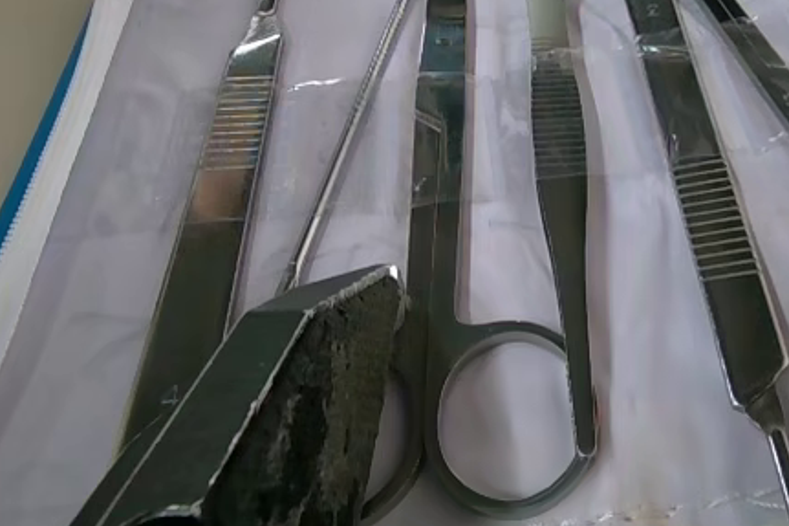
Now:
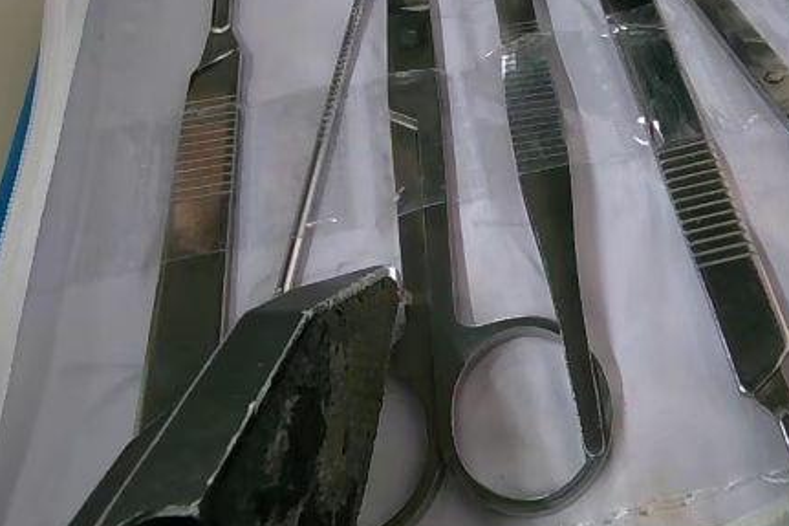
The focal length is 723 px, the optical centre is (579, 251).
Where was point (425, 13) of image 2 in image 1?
[462, 21]
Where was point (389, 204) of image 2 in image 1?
[406, 195]
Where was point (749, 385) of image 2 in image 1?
[742, 399]
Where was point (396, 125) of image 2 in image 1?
[420, 124]
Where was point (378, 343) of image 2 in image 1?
on the gripper
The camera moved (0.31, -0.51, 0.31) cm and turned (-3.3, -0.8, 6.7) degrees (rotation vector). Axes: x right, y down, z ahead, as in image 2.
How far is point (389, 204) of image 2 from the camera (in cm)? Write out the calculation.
In image 1: (406, 195)
Lens distortion: small
With the camera's turn undone = (406, 195) rotated by (3.3, 0.8, -6.7) degrees = (408, 173)
Shift in y = 173 - 204 = -31 px
Pixels from centre = 173 - 251 = -78 px
Depth = (focal length * move down - pixels from centre * move ahead) / shift = (723 * (-0.51) - (-78) * 0.31) / (-31) = (-368.73 - (-24.18)) / (-31) = -344.55 / (-31) = 11.1 cm
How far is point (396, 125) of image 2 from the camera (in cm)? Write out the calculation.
In image 1: (420, 124)
Lens distortion: small
With the camera's turn undone = (420, 124) rotated by (3.3, 0.8, -6.7) degrees = (413, 100)
Shift in y = 100 - 125 = -25 px
Pixels from centre = 100 - 251 = -151 px
Depth = (focal length * move down - pixels from centre * move ahead) / shift = (723 * (-0.51) - (-151) * 0.31) / (-25) = (-368.73 - (-46.81)) / (-25) = -321.92 / (-25) = 12.9 cm
